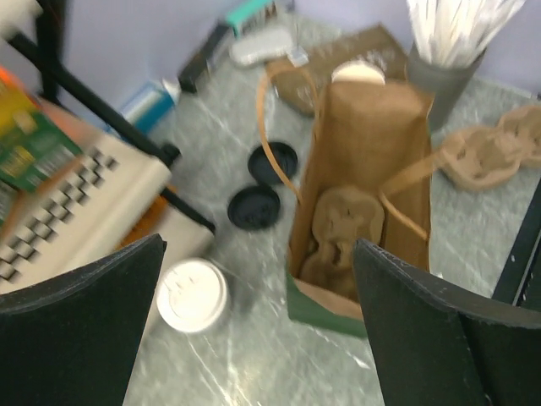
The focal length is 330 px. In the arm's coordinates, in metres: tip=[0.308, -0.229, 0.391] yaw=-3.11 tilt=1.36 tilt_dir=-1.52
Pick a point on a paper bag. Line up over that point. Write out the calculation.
Paper bag: at (370, 139)
Going straight down, the gripper lands at: (290, 336)
Error right in the image ≈ 0.108 m
Error up in the image ≈ 0.202 m
Image right, in the arm's axes = (cos(yaw), sin(yaw)) = (cos(-3.11), sin(-3.11)) = (-1.000, -0.032)
Image up, in the arm's axes = (-sin(yaw), cos(yaw)) = (0.032, -1.000)
Move = error right × image right + error up × image up = 0.108 × (-1.000, -0.032) + 0.202 × (0.032, -1.000) = (-0.102, -0.205) m
Target = tip + move = (0.308, -0.229) + (-0.102, -0.205) = (0.206, -0.434) m
Distance to move = √((-0.102)² + (-0.205)²) = 0.229 m
Lined up before the move (within 0.02 m)? 0.229 ≥ 0.02, so no
